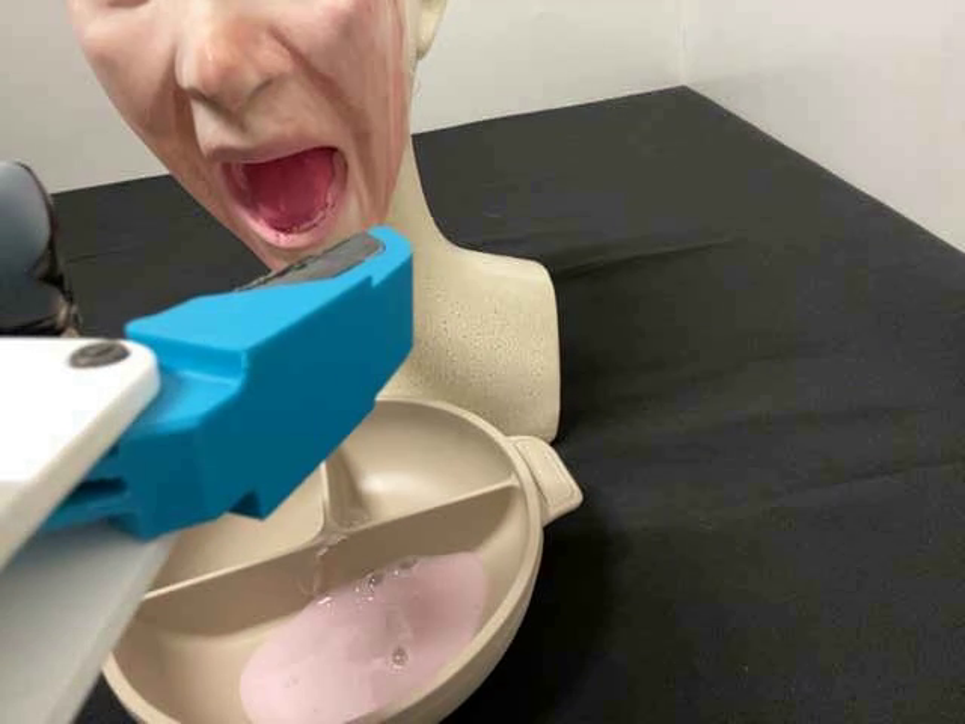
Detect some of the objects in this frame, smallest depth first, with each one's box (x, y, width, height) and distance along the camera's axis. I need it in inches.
- mannequin head: [68, 0, 378, 268]; 8.8 in
- pink liquid: [240, 554, 247, 170]; 10.4 in
- beige divided bowl: [106, 400, 476, 324]; 12.8 in

